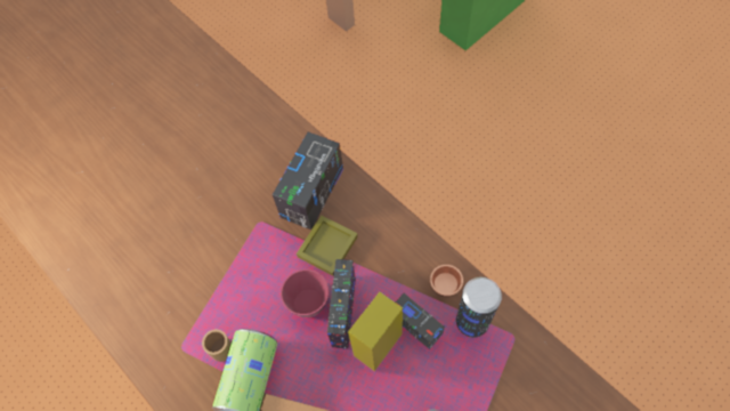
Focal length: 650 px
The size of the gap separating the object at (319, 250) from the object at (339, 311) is 0.01 m.
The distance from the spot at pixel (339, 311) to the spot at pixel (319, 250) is 0.16 m.
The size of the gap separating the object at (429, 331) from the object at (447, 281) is 0.04 m.
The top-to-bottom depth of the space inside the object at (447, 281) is 0.02 m.
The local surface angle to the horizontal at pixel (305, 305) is 0 deg.
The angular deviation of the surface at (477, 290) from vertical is 90 deg.
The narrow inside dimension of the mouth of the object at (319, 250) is 0.06 m.
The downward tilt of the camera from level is 63 deg.
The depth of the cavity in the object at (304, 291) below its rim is 0.05 m.
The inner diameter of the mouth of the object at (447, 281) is 0.05 m.
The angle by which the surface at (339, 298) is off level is 0 deg.
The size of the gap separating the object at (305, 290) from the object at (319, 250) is 0.03 m.
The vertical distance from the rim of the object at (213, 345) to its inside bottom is 0.04 m.
